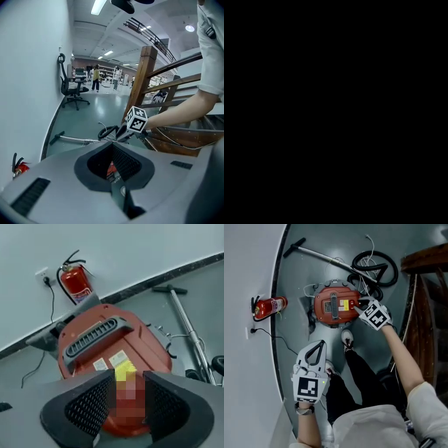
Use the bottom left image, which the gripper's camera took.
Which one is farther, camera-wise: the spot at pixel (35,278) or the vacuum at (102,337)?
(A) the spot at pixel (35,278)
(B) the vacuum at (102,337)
(A)
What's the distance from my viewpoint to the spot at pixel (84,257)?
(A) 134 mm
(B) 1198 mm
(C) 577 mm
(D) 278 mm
(C)
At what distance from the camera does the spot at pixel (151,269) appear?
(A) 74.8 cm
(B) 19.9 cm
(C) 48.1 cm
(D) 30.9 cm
(A)
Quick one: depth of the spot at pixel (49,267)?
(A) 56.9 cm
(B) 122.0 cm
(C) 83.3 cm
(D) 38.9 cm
(A)
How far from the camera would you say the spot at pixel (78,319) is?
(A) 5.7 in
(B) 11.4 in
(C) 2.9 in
(B)
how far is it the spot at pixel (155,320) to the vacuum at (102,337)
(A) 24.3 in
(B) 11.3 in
(A)
